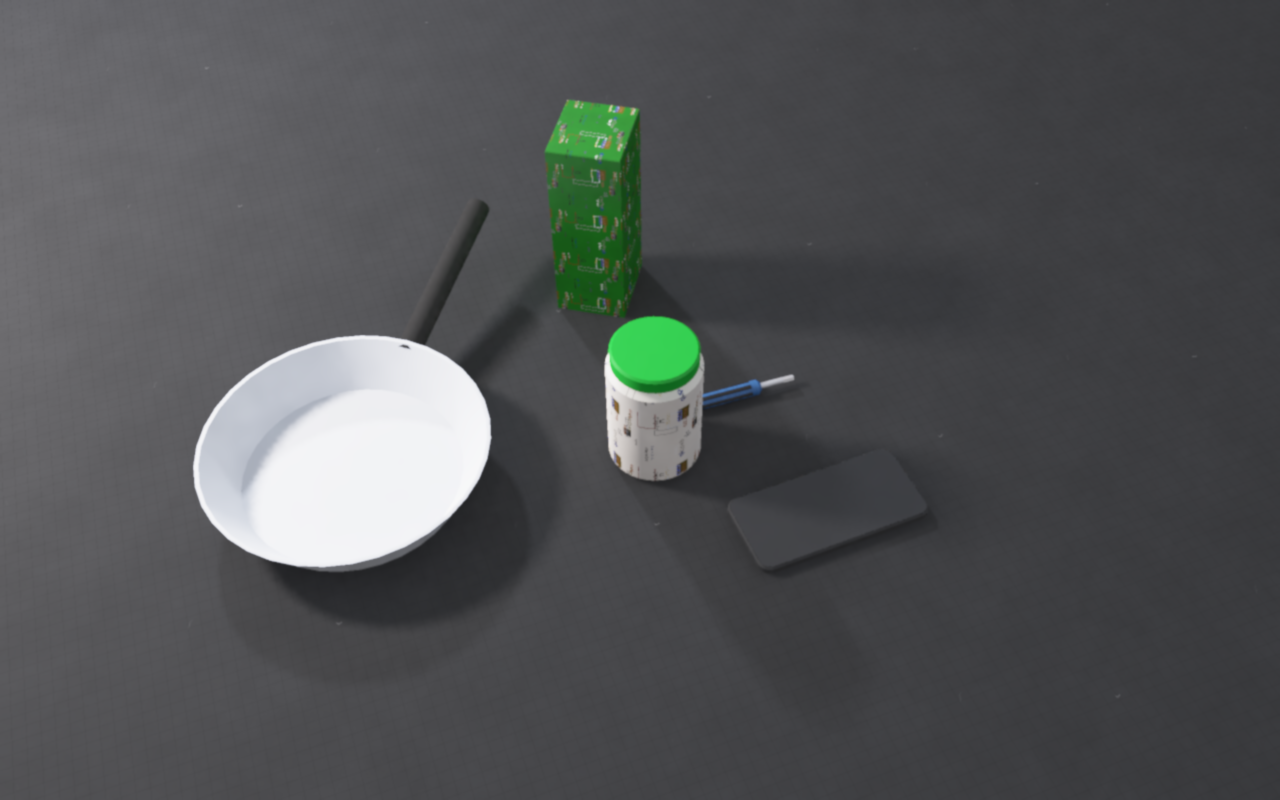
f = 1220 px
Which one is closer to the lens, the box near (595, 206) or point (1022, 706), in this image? Point (1022, 706)
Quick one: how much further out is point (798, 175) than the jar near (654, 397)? ~342 millimetres
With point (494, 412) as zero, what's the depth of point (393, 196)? ~192 millimetres
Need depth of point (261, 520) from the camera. ~1002 millimetres
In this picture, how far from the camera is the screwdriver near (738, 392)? ~1076 millimetres
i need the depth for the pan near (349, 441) ~1055 millimetres
